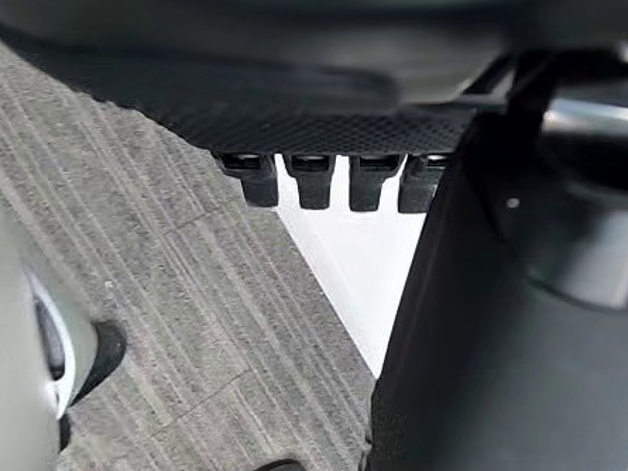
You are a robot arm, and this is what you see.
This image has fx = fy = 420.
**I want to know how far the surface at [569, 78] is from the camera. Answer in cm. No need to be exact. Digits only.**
5

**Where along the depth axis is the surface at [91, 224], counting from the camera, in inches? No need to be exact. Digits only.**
21

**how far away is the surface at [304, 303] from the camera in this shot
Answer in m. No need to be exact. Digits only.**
0.61

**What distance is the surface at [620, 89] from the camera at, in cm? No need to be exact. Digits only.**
5

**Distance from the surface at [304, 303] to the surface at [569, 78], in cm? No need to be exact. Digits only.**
58

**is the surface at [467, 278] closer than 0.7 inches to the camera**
No.

